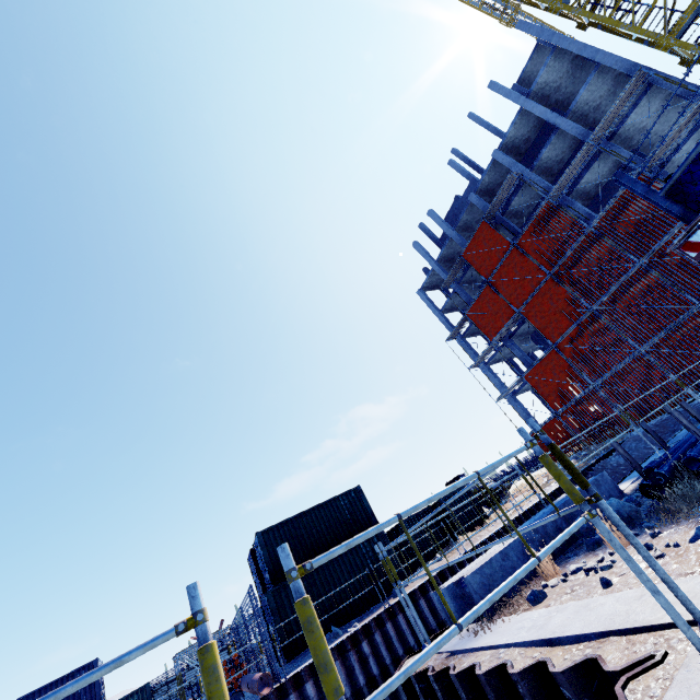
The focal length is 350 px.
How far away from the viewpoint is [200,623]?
136cm

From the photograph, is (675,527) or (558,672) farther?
(675,527)

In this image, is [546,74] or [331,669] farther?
[546,74]

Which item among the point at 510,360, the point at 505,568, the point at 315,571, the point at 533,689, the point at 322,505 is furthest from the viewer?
the point at 510,360

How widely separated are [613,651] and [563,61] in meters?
38.0

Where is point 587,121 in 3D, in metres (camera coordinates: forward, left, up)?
(27.73, -18.85, 18.07)

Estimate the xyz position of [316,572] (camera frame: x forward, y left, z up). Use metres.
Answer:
(15.52, 1.48, -9.87)

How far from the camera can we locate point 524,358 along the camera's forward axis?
3225 centimetres

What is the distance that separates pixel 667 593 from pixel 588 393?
30149 mm

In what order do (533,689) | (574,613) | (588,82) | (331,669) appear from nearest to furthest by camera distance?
(331,669) → (533,689) → (574,613) → (588,82)

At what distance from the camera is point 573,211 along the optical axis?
26734 millimetres

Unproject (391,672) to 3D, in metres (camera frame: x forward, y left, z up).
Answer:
(11.00, -1.29, -10.12)

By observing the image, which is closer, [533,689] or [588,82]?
[533,689]

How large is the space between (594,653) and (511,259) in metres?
31.1

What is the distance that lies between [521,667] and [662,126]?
121 feet

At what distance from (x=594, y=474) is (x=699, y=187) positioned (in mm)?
20985

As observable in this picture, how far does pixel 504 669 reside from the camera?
3.10m

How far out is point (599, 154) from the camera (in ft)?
81.9

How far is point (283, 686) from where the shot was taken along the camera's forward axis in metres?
10.1

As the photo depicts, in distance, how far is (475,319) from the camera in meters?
33.7

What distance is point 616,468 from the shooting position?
18859 mm

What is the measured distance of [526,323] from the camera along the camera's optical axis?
3222 cm

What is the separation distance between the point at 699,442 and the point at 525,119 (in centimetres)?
3433
